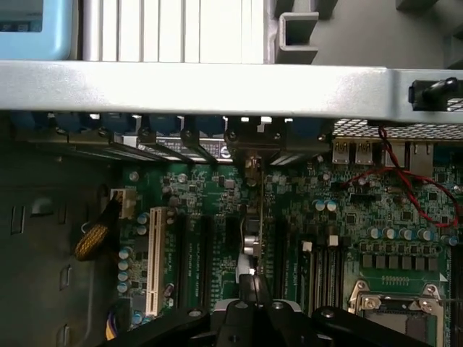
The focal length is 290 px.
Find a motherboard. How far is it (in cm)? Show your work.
Pixel: (352, 249)
Edges: (120, 237), (450, 257)
Span in the image = sqrt((450 - 120)^2 + (257 - 237)^2) = 331 px
Physical span: about 27.5 cm
Distance from the camera = focal length * physical span / span in the image = 290 * 27.5 / 331 = 24.1 cm
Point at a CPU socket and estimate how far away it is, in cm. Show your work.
Pixel: (417, 317)
Edges: (355, 285), (444, 319)
Span in the image = sqrt((444 - 355)^2 + (319 - 285)^2) = 95 px
Physical span: about 7.5 cm
Distance from the camera = focal length * physical span / span in the image = 290 * 7.5 / 95 = 22.9 cm
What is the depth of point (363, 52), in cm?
25.2
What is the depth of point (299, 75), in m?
0.09
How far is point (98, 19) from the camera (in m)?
0.26
